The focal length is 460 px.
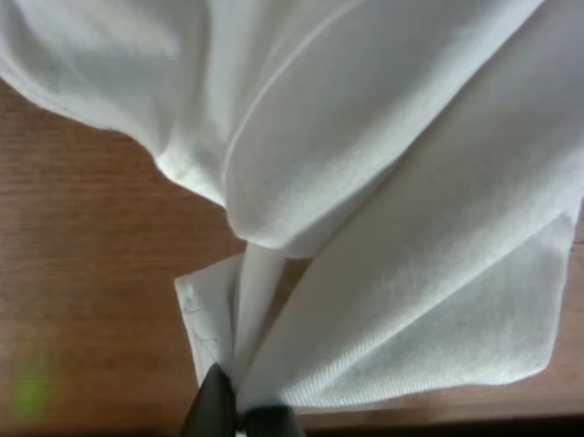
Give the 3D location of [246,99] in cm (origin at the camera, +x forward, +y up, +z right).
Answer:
(12.1, 3.2, -1.2)

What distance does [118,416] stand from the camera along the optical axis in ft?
0.663

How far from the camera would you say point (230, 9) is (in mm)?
113

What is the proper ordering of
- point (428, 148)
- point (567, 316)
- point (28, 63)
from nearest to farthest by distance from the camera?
point (28, 63)
point (428, 148)
point (567, 316)

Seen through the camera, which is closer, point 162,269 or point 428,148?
point 428,148

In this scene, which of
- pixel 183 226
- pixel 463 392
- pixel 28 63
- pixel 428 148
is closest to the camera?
pixel 28 63

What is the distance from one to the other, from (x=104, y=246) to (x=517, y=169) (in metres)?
0.130

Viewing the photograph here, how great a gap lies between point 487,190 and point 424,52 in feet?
0.138

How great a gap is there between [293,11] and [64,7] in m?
0.056

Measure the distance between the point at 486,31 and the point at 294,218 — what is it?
6.8 centimetres

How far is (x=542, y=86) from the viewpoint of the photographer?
13.4 centimetres

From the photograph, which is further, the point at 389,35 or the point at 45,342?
the point at 45,342

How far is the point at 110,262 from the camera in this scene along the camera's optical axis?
0.507ft

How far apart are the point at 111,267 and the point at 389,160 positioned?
100 millimetres

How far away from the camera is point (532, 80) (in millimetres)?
133

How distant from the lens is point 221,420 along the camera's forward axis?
67 mm

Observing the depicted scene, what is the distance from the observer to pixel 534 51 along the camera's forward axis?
0.132 m

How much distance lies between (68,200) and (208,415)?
0.322 ft

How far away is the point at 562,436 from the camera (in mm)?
272

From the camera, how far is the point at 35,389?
0.603 ft

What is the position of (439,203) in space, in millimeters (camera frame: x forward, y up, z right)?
(127, 4, 39)

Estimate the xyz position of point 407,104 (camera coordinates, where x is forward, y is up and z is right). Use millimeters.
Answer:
(120, 29, 29)

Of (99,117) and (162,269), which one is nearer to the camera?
(99,117)
